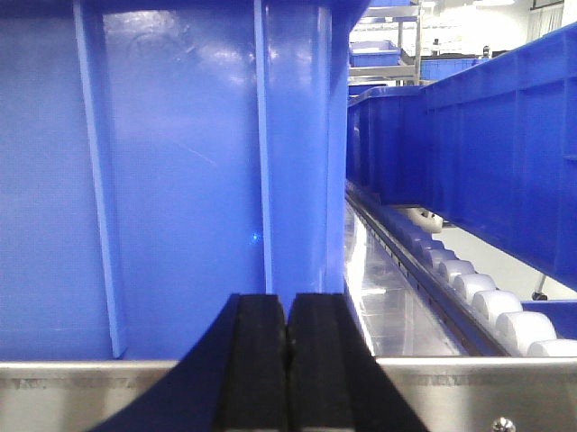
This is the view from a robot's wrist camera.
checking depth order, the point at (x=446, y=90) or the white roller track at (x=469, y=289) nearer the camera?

white roller track at (x=469, y=289)

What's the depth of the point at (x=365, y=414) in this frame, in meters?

0.067

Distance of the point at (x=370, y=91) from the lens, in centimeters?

67.2

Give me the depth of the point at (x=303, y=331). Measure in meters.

0.091

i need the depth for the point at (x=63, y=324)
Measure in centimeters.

21.5

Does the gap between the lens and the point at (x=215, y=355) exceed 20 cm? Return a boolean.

False

